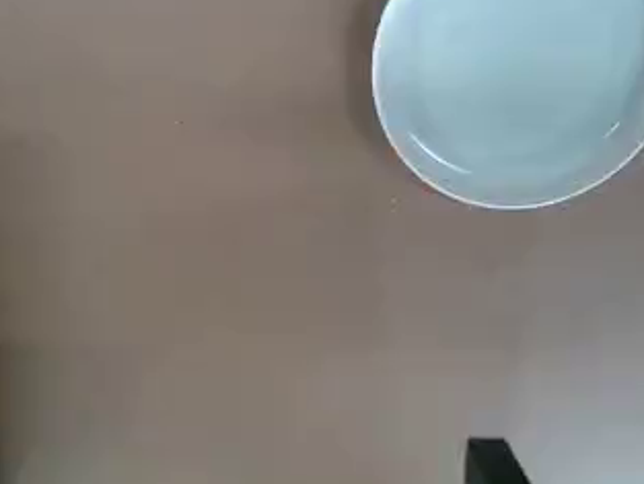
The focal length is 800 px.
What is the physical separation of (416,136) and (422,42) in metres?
0.059

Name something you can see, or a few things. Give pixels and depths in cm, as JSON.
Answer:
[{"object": "larger grey dish", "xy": [529, 50], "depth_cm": 48.4}]

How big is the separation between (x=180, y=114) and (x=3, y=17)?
120 mm

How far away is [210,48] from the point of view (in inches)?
18.71

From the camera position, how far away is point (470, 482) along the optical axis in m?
0.138

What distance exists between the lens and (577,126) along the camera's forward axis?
508mm

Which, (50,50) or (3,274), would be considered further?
(3,274)

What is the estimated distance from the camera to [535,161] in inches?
20.29

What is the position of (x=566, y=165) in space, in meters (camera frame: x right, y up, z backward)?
(0.155, 0.049, -0.515)

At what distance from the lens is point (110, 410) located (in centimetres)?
58.8

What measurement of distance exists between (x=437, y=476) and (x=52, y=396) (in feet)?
0.978

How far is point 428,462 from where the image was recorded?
0.628 meters

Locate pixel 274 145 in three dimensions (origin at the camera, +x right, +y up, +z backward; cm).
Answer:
(-3.1, 6.2, -50.5)

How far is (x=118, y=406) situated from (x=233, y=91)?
25.4 centimetres

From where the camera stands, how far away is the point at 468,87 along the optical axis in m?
0.492

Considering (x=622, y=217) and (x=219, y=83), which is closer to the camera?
(x=219, y=83)

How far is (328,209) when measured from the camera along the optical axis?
52.7 cm

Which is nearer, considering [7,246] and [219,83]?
[219,83]
